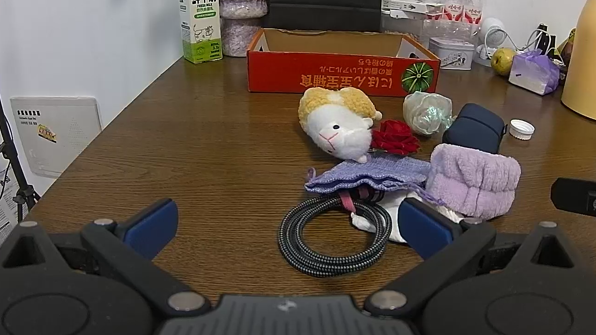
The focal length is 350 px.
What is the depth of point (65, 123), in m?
1.003
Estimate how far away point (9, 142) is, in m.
0.624
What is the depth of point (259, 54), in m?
0.545
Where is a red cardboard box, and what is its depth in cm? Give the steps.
Position in the image: (285, 61)
Edges: (247, 59), (439, 66)
Size in pixels = √((439 − 247)² + (66 − 59)²) = 192 px
True size ≈ 32.2 cm
Distance from the camera = focal length × true size / size in pixels = 350 × 32.2 / 192 = 58.7 cm
